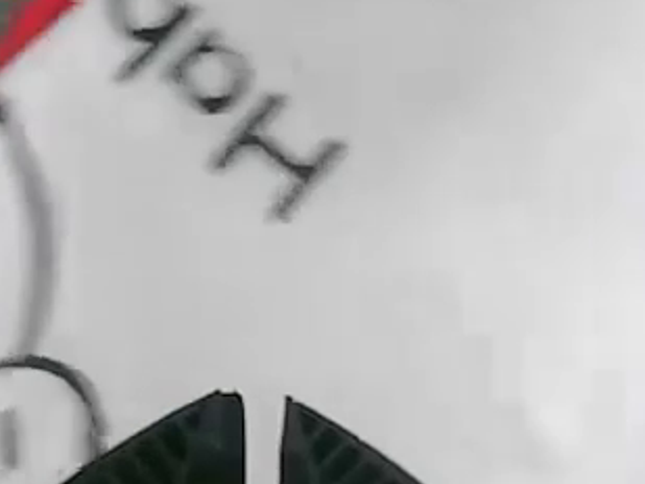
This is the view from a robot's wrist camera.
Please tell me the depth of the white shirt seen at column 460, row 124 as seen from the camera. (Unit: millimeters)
Roughly 185 millimeters

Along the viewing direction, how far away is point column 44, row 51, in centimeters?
Roughly 17.6 centimeters

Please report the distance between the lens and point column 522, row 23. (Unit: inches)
Roughly 7.3 inches

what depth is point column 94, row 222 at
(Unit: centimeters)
Roughly 17.8 centimeters

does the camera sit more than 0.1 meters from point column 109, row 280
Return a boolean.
True

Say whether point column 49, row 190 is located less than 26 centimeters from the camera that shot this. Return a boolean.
True

